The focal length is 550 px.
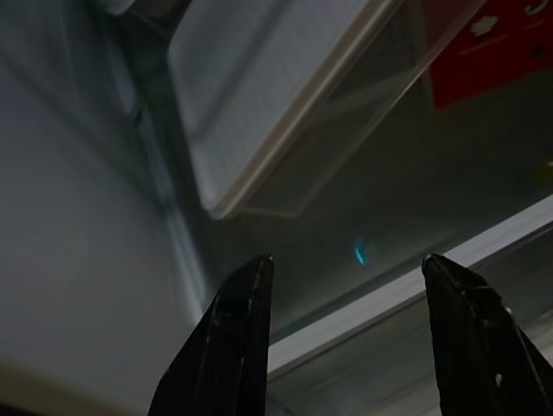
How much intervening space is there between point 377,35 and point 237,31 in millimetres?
100

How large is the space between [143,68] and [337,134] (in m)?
0.220

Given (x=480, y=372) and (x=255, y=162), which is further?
(x=255, y=162)

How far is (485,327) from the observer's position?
79 millimetres

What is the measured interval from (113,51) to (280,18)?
0.685 feet

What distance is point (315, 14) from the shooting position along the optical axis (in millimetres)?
230

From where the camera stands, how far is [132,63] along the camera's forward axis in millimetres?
422

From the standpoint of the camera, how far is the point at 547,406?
66 millimetres

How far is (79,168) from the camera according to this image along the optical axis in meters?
0.272

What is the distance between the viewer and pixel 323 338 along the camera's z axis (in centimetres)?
25.7

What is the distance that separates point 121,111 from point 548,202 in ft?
0.919

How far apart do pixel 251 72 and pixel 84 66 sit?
14.2 centimetres

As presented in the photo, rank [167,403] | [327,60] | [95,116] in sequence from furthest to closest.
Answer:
[95,116], [327,60], [167,403]

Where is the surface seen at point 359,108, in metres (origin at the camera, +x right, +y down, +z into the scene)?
(0.038, -0.046, 0.250)

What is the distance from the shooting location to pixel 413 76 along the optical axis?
248mm

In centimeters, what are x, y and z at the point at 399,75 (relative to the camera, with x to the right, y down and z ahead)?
(5.5, -6.0, 24.2)

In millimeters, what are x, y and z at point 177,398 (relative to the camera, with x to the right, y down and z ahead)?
(-13, 25, 73)

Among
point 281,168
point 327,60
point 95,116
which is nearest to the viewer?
point 327,60

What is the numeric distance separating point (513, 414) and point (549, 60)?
0.279 metres

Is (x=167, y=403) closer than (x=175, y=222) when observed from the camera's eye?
Yes

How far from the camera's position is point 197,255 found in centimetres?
33.8

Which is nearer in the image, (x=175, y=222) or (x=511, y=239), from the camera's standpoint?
(x=511, y=239)

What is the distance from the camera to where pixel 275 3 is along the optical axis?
0.262 m
